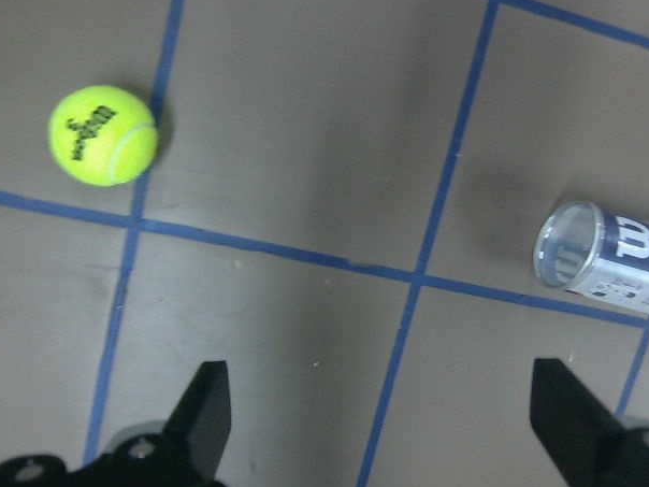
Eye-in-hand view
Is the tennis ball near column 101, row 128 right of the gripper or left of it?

Left

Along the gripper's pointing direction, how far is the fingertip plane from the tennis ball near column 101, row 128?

17.8 centimetres

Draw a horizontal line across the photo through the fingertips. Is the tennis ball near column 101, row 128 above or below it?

Above

